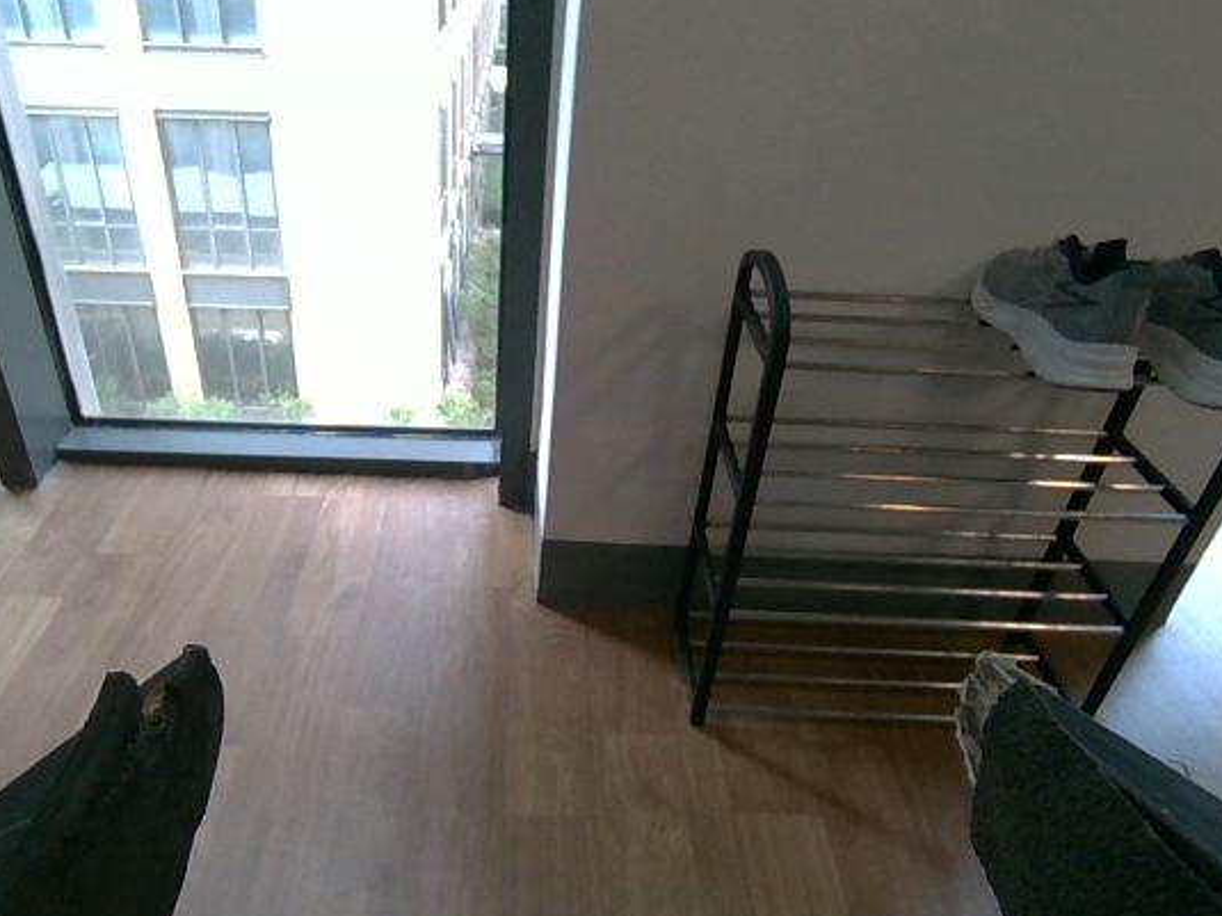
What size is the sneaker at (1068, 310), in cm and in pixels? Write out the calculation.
Real size ≈ 14.2 cm
Edge pixels: (971, 302), (1144, 318)
Apparent size = √((1144 - 971)² + (318 - 302)²) = 174 px
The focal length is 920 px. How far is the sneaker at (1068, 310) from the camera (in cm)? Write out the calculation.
Depth = focal length × real size / apparent size = 920 × 14.2 / 174 = 75.1 cm
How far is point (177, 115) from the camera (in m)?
1.33
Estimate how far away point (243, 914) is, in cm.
81.3
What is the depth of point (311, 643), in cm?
110.9
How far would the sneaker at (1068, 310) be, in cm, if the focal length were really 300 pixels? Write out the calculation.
Depth = focal length × real size / apparent size = 300 × 14.2 / 174 = 24.5 cm
